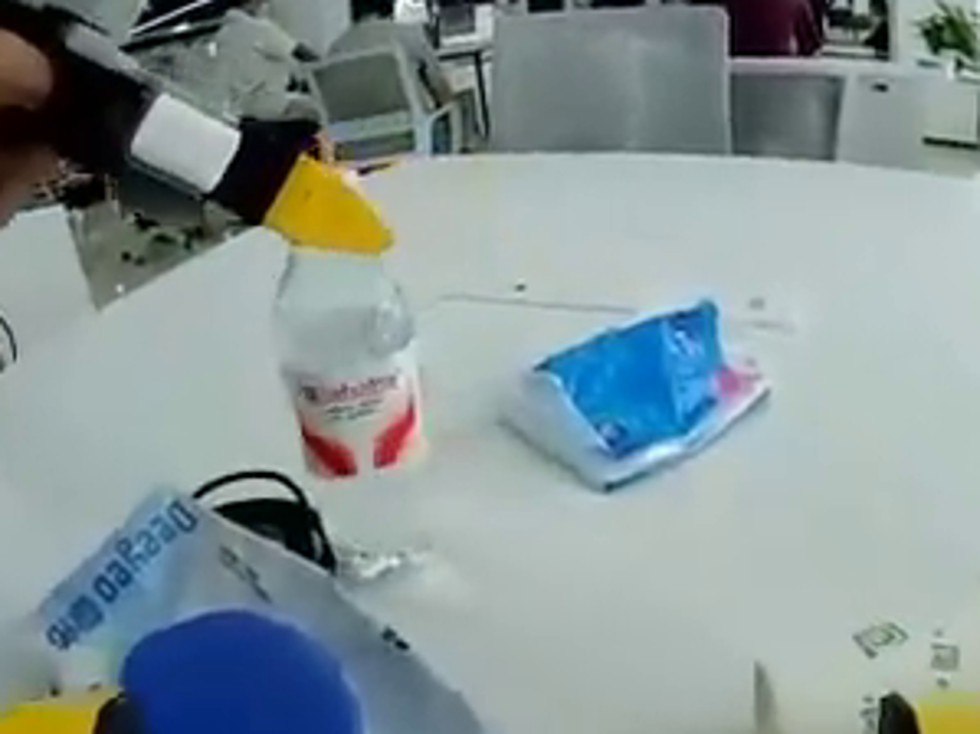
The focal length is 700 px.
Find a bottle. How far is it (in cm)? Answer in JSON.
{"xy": [342, 316], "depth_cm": 25.1}
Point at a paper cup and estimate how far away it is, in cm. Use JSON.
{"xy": [814, 719], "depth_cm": 17.1}
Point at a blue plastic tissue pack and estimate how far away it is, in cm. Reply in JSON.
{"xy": [640, 398], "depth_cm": 38.7}
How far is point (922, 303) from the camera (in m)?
0.49
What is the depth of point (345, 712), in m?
0.23
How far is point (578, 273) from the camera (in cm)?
62.3
